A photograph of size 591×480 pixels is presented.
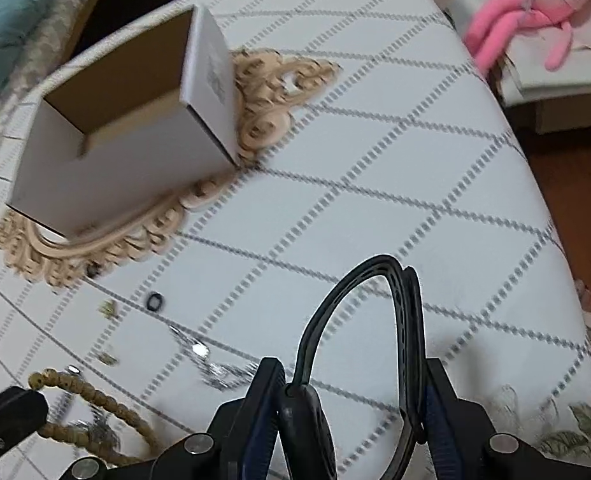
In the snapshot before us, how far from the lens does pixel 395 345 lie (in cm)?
19.3

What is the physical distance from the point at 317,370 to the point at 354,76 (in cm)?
20.4

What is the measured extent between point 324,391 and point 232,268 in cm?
9.2

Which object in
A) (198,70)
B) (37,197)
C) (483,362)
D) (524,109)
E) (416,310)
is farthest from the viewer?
(524,109)

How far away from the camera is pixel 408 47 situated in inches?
10.48

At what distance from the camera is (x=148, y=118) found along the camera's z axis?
1.054 feet

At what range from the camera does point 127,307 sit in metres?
0.256

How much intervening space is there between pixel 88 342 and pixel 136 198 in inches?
4.42

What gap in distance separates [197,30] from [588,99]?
2.054 feet

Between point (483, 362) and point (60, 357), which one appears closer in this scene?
point (483, 362)

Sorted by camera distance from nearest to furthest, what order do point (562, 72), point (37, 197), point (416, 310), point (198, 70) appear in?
point (416, 310) → point (198, 70) → point (37, 197) → point (562, 72)

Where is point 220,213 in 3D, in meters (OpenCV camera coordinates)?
(-0.050, -0.018, 0.258)

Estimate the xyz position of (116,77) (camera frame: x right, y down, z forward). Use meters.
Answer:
(-0.161, -0.143, 0.301)

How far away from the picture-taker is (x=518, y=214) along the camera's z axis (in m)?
0.195

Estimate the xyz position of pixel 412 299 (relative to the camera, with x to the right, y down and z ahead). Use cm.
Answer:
(3.8, 1.9, 12.3)

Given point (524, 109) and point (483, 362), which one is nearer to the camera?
point (483, 362)

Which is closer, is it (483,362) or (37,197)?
(483,362)

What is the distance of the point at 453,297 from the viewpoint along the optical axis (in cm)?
19.2

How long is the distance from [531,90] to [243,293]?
53.3 centimetres

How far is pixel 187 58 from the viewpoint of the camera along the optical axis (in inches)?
8.80

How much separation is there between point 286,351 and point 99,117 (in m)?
0.287

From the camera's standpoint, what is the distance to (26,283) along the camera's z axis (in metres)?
0.307

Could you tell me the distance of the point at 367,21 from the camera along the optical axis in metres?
0.290
